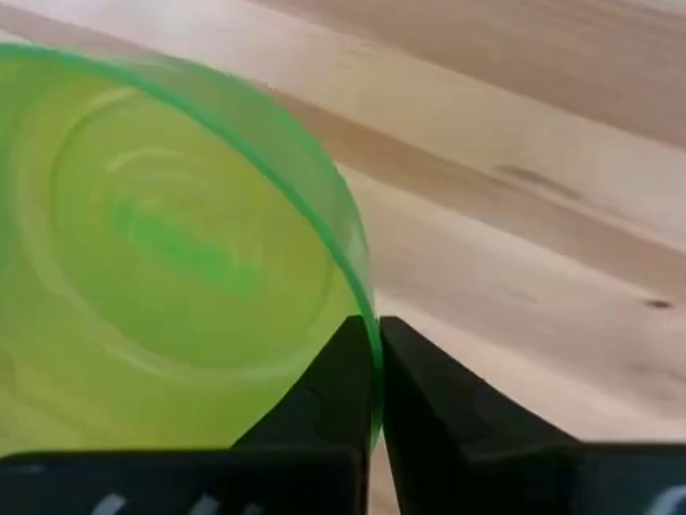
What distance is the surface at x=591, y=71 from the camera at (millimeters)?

168 millimeters.

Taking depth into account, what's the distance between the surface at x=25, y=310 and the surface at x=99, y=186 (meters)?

0.043 meters.

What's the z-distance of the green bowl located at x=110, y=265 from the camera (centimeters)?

13.9 centimeters.

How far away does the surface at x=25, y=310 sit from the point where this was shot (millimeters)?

140 millimeters.

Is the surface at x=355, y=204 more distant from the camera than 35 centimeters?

Nope.

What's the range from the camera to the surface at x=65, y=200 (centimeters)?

13.0 centimeters.

